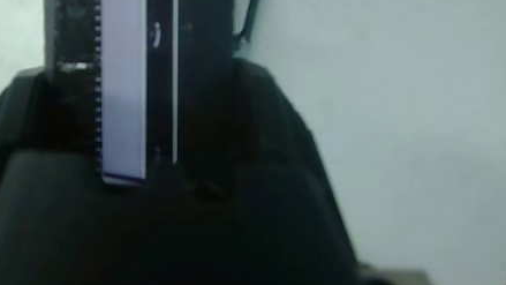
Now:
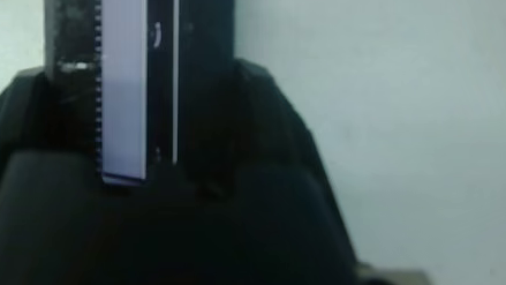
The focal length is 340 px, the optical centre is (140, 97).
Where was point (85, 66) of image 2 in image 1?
moved
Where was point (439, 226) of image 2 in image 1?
[421, 126]
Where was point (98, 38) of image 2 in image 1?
moved
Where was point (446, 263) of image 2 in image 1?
[421, 158]
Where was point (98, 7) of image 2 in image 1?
moved
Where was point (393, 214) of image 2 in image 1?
[384, 106]
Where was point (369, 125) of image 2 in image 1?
[380, 33]
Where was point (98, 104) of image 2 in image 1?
moved
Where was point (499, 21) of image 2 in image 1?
out of view
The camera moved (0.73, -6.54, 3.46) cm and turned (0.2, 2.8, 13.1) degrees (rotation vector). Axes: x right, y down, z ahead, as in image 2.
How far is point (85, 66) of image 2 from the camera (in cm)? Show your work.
Match in image 1: it moved, so can't triangulate
Estimated depth ≈ 9.6 cm
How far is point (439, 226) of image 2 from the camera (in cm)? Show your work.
Match in image 1: (421, 126)
Lens distortion: too large to triangulate
Estimated depth ≈ 13.0 cm
